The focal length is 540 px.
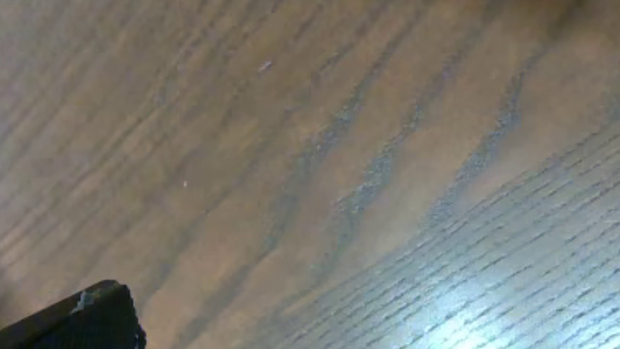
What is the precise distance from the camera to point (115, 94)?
0.676ft

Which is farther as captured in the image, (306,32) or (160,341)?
(160,341)

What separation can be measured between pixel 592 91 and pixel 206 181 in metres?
0.134

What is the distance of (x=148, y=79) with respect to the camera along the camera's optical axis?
0.199 m

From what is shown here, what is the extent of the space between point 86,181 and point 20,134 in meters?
0.034

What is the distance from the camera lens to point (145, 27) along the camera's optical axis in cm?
19.4

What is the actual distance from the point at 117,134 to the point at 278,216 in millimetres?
70

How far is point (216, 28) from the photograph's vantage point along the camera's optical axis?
18.4 centimetres

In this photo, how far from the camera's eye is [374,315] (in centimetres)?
18.9

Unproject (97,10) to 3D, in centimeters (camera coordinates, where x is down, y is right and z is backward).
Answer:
(-5.9, -7.5, -20.0)

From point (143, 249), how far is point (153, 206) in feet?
0.062

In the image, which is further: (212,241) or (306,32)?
(212,241)

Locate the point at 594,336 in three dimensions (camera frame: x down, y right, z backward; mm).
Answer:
(52, 90, -161)

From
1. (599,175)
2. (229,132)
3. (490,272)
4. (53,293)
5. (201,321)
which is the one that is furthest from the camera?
(53,293)

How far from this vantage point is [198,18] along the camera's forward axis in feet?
0.609

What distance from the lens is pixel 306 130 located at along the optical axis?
18.1cm

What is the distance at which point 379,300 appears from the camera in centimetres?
18.7

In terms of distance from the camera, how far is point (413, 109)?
165 millimetres

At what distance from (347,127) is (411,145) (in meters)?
0.022

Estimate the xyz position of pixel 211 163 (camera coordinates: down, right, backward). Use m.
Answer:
(-0.004, -0.034, -0.198)

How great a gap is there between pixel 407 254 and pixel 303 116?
0.058 m

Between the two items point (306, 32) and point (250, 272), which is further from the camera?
point (250, 272)

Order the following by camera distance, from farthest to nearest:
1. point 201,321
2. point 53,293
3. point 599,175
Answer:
1. point 53,293
2. point 201,321
3. point 599,175
